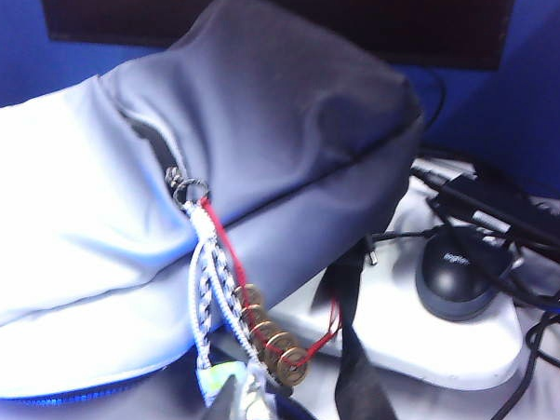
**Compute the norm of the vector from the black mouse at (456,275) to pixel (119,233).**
approx. 0.226m

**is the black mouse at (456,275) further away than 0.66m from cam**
no

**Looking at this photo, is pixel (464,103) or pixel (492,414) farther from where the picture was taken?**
pixel (464,103)

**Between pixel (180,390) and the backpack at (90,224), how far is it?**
approx. 0.130m

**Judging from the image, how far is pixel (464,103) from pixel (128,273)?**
approx. 0.547m

